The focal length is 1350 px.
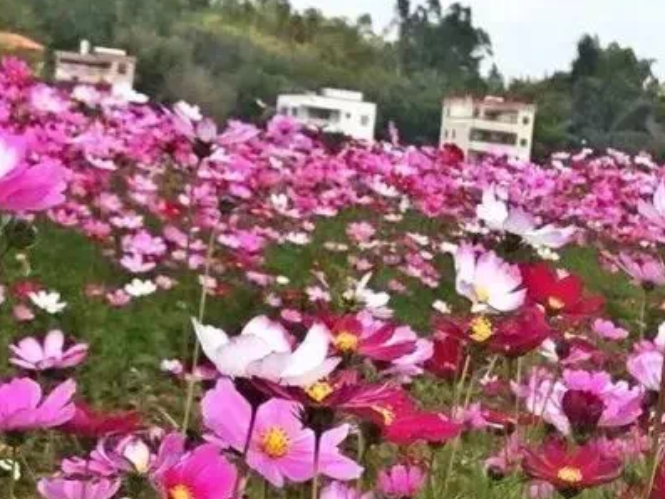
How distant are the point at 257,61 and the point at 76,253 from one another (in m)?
6.57

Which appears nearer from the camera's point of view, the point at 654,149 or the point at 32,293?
the point at 32,293

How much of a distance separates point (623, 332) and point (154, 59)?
24.3 feet

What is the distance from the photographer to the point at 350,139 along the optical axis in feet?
16.7

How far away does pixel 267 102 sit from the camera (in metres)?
7.49

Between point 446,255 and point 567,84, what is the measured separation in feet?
3.76

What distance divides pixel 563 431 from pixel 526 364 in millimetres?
814

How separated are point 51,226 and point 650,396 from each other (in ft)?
8.33

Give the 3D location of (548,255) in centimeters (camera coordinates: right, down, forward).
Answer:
(40, 1, 247)

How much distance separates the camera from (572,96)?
4759 mm

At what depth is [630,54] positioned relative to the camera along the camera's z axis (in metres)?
4.42

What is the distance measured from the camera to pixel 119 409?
2623 mm

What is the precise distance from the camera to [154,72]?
28.6 feet

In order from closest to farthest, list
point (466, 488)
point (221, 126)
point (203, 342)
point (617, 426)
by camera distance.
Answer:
point (203, 342) < point (617, 426) < point (466, 488) < point (221, 126)

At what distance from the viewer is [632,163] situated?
14.2 feet

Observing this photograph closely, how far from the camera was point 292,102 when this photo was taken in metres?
7.29

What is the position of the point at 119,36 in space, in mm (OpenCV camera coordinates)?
(-1573, -1587, 10025)

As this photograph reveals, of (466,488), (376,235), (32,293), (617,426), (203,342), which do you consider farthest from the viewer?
(376,235)

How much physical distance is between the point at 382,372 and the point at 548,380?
0.82 metres

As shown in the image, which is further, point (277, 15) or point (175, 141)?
point (277, 15)

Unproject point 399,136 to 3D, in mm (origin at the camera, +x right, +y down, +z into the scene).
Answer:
(274, -461, 5463)

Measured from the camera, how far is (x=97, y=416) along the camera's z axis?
1.02 m

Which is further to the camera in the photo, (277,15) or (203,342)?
(277,15)
